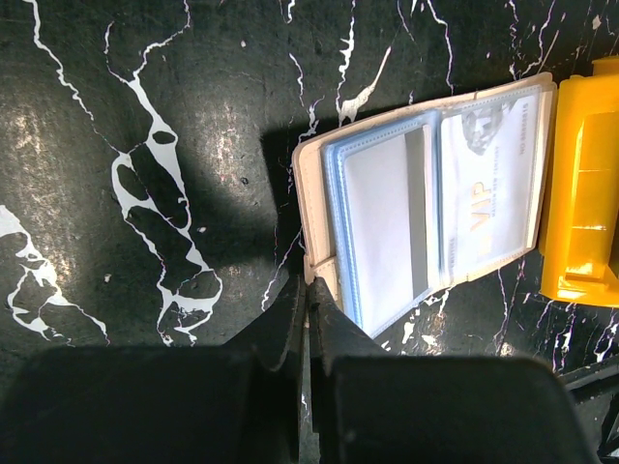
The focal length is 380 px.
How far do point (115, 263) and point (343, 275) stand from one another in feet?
0.287

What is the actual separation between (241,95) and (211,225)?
0.051m

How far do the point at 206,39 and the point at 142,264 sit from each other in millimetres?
86

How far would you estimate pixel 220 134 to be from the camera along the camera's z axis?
141mm

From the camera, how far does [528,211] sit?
0.692 ft

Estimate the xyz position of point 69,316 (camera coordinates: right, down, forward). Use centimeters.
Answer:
(-9.1, 3.1, 14.1)

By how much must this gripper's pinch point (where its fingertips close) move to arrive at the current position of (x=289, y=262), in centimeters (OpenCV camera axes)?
(-0.8, -0.7, 2.2)

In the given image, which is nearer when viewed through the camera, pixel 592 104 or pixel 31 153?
pixel 31 153

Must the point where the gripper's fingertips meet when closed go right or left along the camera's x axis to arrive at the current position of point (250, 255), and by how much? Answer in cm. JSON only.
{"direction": "left", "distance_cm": 2.4}

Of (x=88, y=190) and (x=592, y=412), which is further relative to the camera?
(x=592, y=412)

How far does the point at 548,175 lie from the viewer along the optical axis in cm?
20.9

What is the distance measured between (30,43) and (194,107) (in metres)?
0.049

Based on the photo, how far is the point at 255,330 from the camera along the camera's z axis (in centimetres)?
9.0

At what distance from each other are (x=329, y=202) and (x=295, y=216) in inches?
1.09

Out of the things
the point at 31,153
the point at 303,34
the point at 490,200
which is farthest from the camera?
the point at 490,200

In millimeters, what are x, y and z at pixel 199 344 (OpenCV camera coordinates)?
(-49, 49, 167)

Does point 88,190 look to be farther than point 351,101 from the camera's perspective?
No

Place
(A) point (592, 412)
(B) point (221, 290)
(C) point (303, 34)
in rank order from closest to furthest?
(C) point (303, 34)
(B) point (221, 290)
(A) point (592, 412)

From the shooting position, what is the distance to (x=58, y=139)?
0.121 meters

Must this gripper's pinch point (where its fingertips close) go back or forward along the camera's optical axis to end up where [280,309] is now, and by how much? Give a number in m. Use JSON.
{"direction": "back", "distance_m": 0.045}

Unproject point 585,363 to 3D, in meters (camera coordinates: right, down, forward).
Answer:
(0.240, 0.112, 0.326)

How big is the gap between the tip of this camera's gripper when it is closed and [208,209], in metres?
0.048

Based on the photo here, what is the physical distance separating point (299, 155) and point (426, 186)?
0.223 feet

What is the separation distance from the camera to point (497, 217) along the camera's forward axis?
0.201 meters

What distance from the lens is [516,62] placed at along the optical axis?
0.185 meters

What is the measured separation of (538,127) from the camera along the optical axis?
19.0cm

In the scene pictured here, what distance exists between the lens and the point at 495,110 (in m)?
0.175
